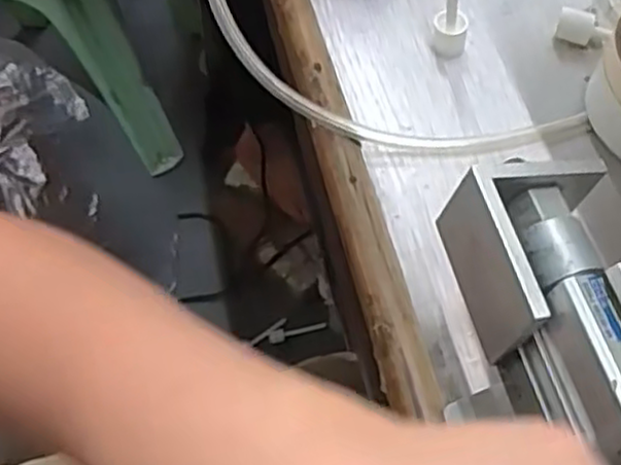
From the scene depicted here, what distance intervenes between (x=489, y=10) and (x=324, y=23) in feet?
0.325

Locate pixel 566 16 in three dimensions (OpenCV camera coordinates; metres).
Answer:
(0.145, -0.123, 0.385)

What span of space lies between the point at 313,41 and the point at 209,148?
31.34 inches

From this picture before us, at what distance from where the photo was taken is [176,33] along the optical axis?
1.418 m

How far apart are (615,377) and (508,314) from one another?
0.041 meters

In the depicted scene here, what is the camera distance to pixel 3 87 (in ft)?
2.438

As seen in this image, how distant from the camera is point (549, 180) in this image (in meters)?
0.262

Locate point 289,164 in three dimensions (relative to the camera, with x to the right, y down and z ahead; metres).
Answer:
(-0.024, -0.097, 1.022)

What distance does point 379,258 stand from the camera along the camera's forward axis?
13.11 inches

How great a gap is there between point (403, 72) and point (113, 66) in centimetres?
77.9

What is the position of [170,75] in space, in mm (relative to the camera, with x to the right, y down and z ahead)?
(-263, -312, 1473)

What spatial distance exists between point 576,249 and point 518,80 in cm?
17.0

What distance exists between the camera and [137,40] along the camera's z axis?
1431mm

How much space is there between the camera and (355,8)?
16.72 inches

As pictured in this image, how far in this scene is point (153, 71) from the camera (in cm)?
147.2

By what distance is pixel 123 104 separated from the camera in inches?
44.70

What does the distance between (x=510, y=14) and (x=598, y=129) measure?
98mm

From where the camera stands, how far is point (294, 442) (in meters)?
0.176
